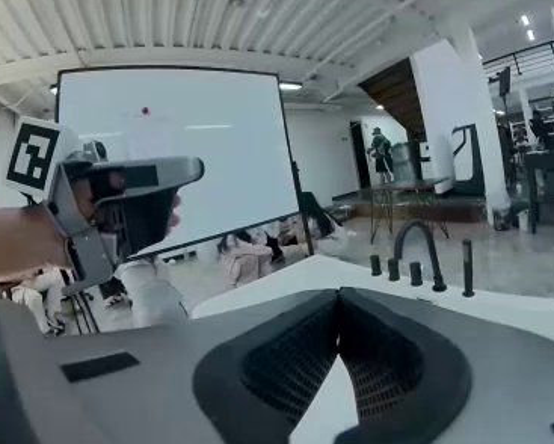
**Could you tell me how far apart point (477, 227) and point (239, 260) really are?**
around 2.89 meters

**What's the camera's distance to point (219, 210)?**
around 1.22 meters

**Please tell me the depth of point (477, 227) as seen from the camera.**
around 2.19 meters

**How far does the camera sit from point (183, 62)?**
around 2.66 meters

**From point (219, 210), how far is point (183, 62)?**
around 2.70 meters

